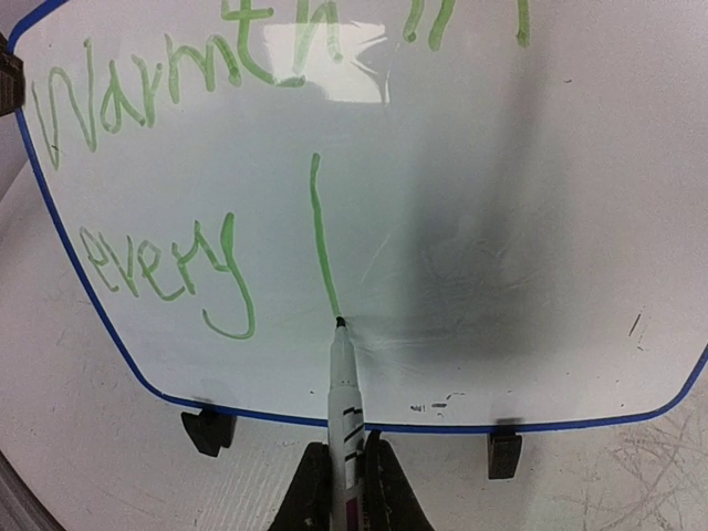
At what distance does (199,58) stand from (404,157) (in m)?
0.068

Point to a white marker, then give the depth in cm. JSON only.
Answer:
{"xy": [344, 387], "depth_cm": 10.7}

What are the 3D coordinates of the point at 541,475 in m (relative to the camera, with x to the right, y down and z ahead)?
(0.104, 0.110, 0.164)

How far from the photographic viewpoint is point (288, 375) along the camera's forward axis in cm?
16.4

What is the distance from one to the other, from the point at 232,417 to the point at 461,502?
0.461ft

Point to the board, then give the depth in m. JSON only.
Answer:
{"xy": [498, 166], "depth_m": 0.100}

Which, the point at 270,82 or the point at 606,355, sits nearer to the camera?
the point at 270,82

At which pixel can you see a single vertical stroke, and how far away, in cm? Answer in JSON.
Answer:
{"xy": [321, 238], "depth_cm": 12.3}

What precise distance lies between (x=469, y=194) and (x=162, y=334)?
0.490 ft

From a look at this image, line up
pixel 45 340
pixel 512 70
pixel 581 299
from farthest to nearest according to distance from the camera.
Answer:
pixel 45 340 > pixel 581 299 > pixel 512 70

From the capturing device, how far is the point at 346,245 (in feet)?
0.404

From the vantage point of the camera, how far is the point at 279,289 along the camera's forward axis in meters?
0.138

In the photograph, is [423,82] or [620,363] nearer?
[423,82]

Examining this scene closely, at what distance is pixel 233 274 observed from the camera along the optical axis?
0.455 feet

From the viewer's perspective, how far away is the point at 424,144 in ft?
0.331

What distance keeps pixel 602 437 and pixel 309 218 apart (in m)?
0.192

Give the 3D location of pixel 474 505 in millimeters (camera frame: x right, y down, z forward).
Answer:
(67, 124, 165)

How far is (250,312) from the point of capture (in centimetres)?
14.8

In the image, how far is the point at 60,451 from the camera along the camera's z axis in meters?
0.223

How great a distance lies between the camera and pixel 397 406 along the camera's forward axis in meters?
0.162
